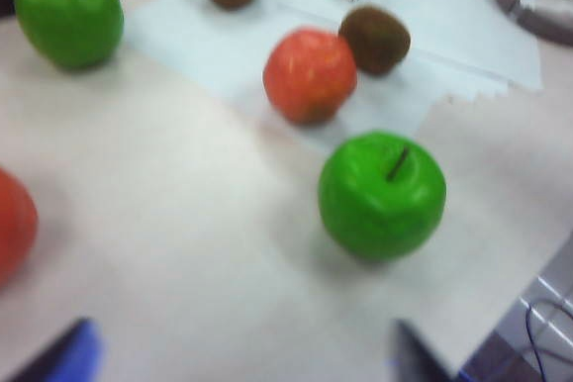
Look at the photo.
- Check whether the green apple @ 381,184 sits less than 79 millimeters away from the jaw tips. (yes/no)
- no
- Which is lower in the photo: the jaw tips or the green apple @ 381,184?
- the jaw tips
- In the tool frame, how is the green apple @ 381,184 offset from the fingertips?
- right: 65 millimeters / down: 72 millimeters / forward: 160 millimeters
